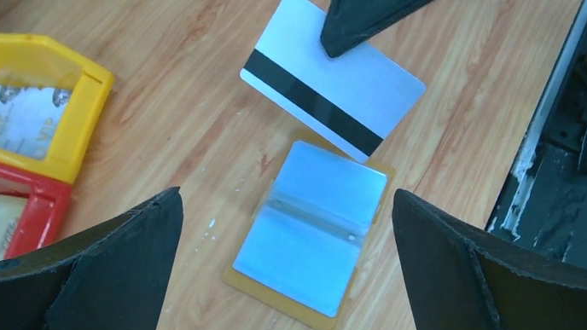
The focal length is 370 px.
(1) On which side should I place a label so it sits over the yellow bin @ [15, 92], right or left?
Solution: left
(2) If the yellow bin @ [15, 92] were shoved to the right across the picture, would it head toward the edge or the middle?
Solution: the middle
